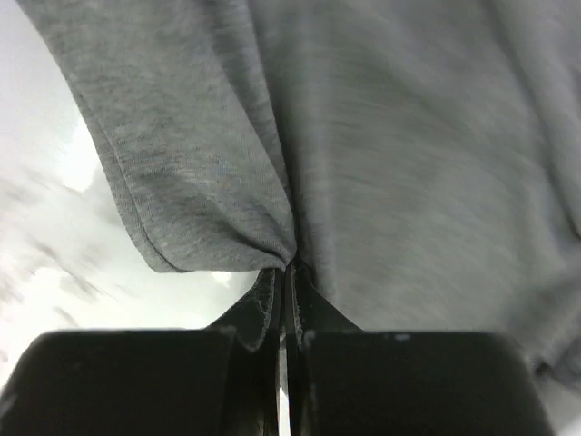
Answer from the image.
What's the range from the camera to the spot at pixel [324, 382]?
Estimated at 0.031 m.
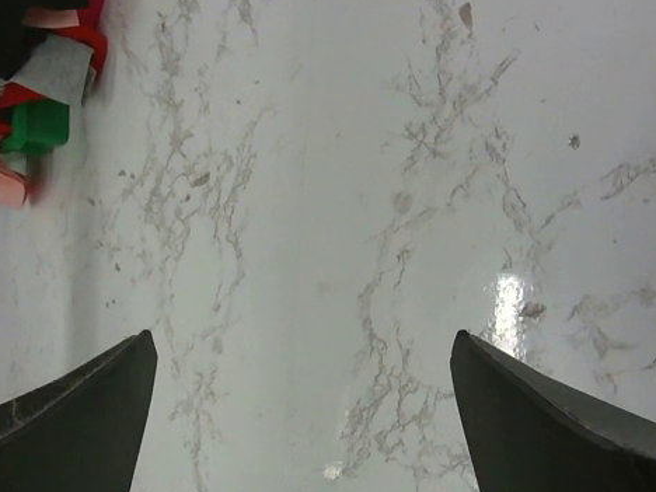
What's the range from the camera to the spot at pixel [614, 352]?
Estimated at 0.248 m.
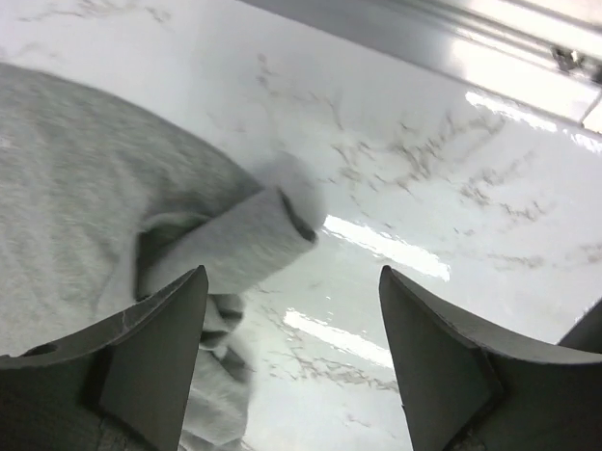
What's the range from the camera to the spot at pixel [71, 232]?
Estimated at 0.260 m.
